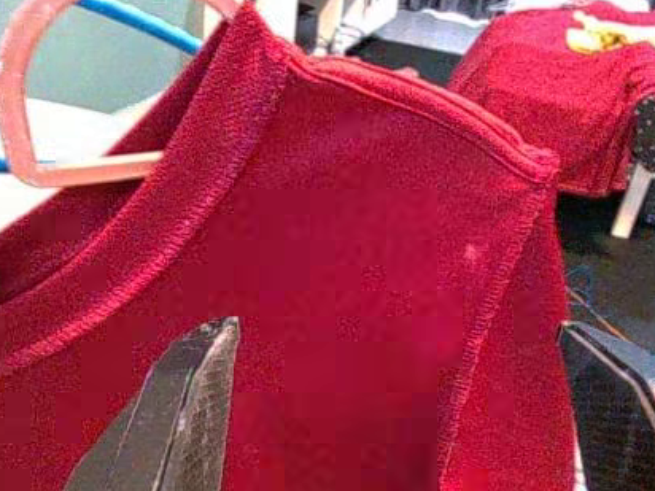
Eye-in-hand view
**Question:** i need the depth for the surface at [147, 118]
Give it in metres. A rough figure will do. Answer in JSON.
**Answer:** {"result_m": 0.17}

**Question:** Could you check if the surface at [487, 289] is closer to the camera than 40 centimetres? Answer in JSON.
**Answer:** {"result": true}

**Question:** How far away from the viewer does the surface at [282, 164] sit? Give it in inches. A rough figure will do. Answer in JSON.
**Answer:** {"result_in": 7}

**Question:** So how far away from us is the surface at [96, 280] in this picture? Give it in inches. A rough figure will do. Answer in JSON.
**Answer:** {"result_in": 7}

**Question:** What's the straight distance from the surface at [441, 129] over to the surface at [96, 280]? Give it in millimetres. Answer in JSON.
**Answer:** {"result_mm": 108}

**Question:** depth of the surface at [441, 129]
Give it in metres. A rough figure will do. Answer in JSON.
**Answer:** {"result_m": 0.19}

